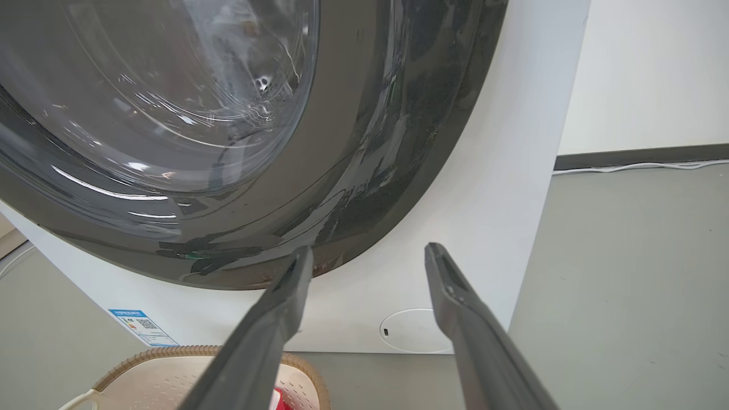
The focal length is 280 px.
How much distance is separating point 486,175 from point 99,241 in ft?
1.180

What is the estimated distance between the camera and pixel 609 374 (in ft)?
1.194

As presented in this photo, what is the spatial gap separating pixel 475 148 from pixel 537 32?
71 millimetres

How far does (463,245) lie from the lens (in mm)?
245

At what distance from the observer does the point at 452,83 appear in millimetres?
147

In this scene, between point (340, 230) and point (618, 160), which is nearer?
point (340, 230)

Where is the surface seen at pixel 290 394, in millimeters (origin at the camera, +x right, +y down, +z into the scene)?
(-85, 217, 316)

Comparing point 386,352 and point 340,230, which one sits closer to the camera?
point 340,230

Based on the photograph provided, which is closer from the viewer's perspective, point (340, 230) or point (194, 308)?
point (340, 230)

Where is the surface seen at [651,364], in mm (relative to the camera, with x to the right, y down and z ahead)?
(392, 219, 366)

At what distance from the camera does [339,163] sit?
184mm

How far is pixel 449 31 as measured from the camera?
0.436ft

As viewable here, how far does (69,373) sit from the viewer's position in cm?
45.2

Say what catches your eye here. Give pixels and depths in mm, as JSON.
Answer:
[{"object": "washing machine", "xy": [501, 171], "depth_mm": 196}]

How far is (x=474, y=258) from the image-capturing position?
25.3 cm

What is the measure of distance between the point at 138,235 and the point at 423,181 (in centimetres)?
26.9

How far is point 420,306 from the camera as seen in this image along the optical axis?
31.1 centimetres

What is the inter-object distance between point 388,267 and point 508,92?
0.181 metres
